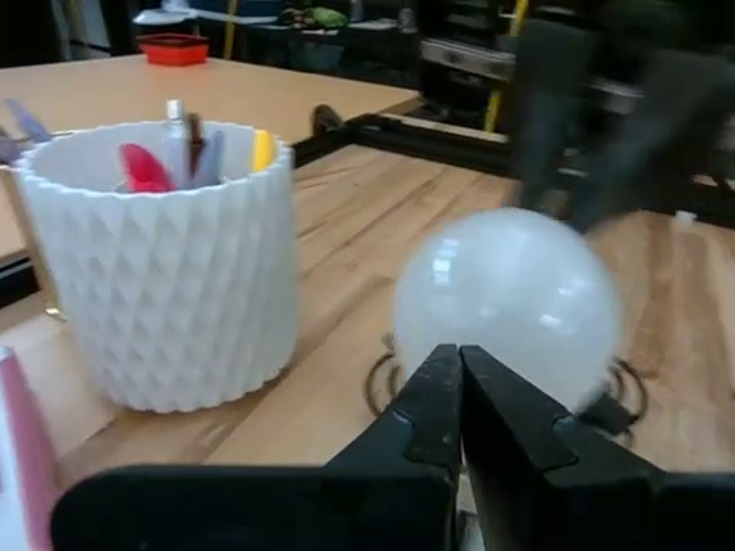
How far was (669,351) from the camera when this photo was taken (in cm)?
31.6

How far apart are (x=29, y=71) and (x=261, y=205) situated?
1058mm

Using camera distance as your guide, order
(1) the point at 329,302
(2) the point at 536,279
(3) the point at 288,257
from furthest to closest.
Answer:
(1) the point at 329,302 → (3) the point at 288,257 → (2) the point at 536,279

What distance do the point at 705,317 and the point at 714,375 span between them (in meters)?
0.071

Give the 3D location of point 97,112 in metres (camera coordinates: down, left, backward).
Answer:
(-0.245, 0.405, -0.766)

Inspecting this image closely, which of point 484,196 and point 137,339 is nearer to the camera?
point 137,339

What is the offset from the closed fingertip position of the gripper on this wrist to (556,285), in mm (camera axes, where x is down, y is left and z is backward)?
(-18, -32, -17)

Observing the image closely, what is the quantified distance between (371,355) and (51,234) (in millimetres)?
176

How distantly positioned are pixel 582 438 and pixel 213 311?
0.194 metres

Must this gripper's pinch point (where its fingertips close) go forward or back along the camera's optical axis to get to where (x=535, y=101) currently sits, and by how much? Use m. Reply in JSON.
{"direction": "forward", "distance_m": 0.059}

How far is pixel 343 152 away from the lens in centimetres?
65.1

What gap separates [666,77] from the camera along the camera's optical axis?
0.494ft

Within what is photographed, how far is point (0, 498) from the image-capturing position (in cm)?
18.4

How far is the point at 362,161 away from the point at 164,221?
44.5 cm

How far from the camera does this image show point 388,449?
0.198 ft

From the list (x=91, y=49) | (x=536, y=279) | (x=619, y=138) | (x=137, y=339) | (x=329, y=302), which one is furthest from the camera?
(x=91, y=49)

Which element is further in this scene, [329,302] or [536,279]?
[329,302]

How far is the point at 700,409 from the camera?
10.69 inches

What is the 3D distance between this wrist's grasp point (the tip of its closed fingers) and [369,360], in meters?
0.198

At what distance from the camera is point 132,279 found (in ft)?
0.699

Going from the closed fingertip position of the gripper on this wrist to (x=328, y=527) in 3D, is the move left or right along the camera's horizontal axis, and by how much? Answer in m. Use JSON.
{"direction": "left", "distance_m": 0.020}

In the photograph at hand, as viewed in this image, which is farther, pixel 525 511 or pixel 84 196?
pixel 84 196

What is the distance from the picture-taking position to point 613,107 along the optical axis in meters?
0.180

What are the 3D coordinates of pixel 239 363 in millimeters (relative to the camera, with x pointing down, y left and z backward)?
(44, 64, -253)

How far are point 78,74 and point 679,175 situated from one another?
1131 mm

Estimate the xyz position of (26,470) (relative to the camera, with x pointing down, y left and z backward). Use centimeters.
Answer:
(7.5, 13.0, -19.5)

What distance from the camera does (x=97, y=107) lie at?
793 mm
